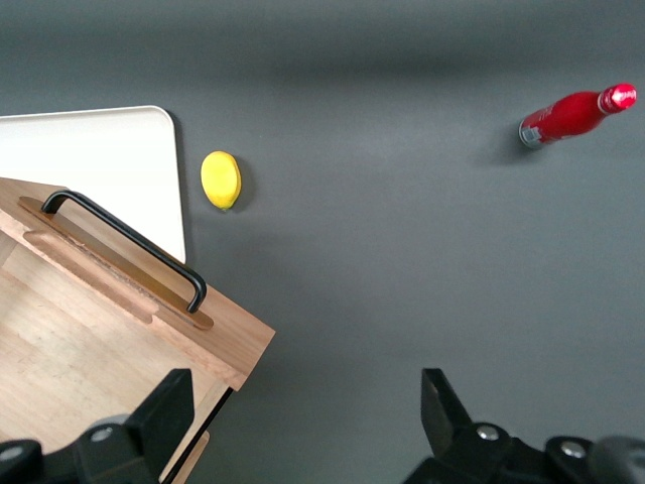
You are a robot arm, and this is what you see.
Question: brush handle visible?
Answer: no

Question: If I'm looking through this camera, how far away is the spot at pixel (107, 151), in millimeters? Leave out the unit.
Answer: 602

Question: How much distance lies between the spot at pixel (365, 121) and the spot at pixel (569, 252), point to point, in millimeters? Leave out the unit.
Answer: 379

